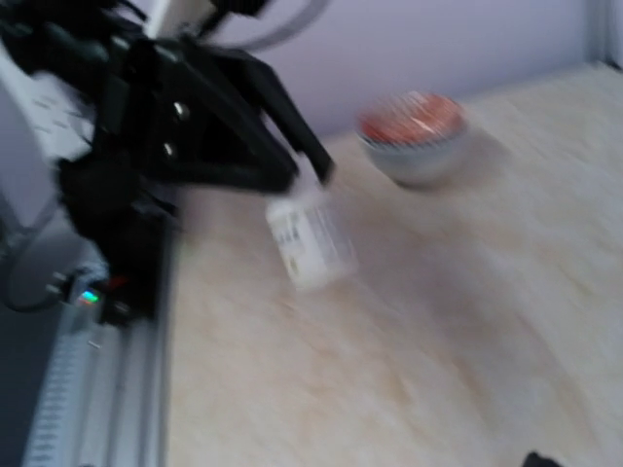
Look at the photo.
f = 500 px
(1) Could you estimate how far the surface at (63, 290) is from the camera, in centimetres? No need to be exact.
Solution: 56 centimetres
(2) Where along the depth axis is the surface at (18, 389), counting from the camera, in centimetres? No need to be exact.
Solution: 45 centimetres
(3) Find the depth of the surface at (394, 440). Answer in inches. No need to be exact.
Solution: 13 inches
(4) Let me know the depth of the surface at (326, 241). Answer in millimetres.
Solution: 223 millimetres
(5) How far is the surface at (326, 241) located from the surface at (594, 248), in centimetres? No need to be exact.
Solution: 32 centimetres
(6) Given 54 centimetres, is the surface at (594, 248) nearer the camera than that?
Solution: yep
